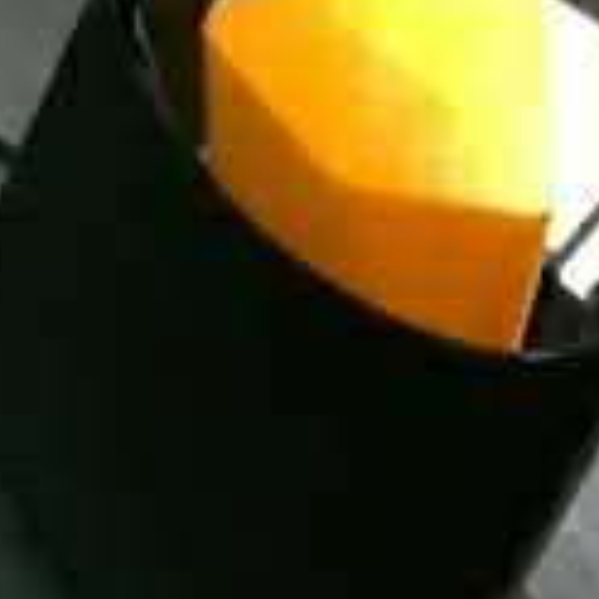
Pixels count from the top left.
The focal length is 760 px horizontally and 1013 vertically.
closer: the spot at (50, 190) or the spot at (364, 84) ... The spot at (364, 84)
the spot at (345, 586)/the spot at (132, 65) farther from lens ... The spot at (132, 65)
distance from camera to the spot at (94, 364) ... 13.5 centimeters
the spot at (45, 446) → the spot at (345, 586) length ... 6.4 centimeters
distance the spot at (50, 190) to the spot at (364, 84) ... 6.6 centimeters
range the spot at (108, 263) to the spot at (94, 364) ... 1.4 centimeters
